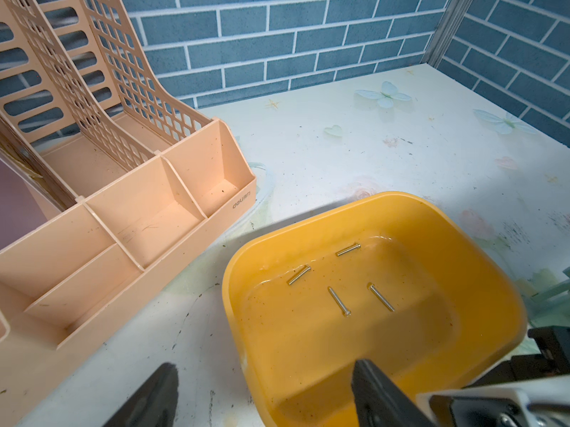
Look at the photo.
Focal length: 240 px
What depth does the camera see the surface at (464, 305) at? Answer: 26.1 cm
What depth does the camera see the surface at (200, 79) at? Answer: 46.3 cm
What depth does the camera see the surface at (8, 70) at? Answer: 29.5 cm
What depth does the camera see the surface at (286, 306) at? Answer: 25.4 cm
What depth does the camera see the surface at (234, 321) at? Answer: 18.1 cm
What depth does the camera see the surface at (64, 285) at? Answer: 18.2 cm
